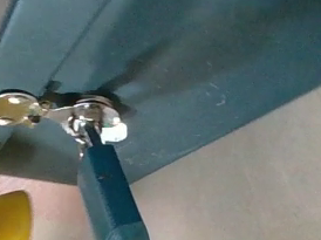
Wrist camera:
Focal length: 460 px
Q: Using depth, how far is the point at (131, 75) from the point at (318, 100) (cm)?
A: 4.6
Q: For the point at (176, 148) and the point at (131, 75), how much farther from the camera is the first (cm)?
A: 4.9
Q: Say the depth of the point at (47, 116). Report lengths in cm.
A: 12.0
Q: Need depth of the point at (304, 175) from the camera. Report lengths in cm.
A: 11.3
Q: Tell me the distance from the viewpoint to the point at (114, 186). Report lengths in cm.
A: 10.4
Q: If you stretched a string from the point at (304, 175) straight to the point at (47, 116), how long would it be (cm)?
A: 6.7
